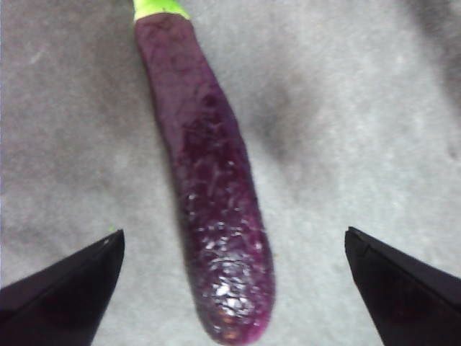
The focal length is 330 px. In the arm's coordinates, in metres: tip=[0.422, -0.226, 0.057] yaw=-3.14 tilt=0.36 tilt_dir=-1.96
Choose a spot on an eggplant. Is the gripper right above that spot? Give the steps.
Eggplant: at (216, 210)
Where the gripper would land: (232, 234)
Error right in the picture ≈ -0.007 m
Error up in the picture ≈ 0.010 m
Picture right, in the arm's axes = (cos(yaw), sin(yaw)) = (cos(-3.14), sin(-3.14)) = (-1.000, -0.002)
Picture up, in the arm's axes = (-sin(yaw), cos(yaw)) = (0.002, -1.000)
Move = error right * picture right + error up * picture up = -0.007 * (-1.000, -0.002) + 0.010 * (0.002, -1.000) = (0.007, -0.010) m
Goal = tip + move = (0.422, -0.226) + (0.007, -0.010) = (0.429, -0.236) m
Length of the move = sqrt(0.007^2 + (-0.010)^2) = 0.012 m
Lined up (within 0.02 m)? 0.012 < 0.02, so yes
